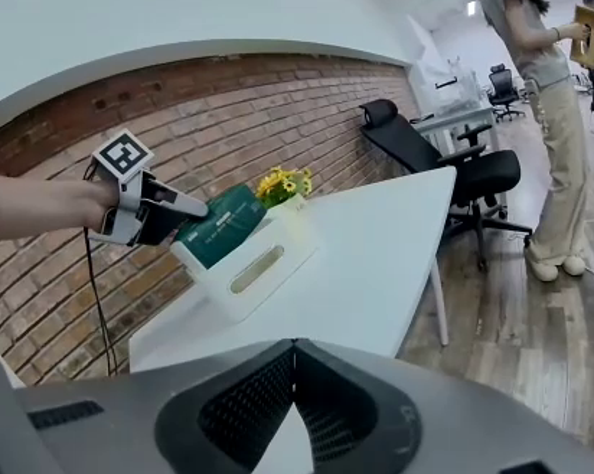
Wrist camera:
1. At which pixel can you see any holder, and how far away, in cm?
(x=258, y=267), 35.5 centimetres
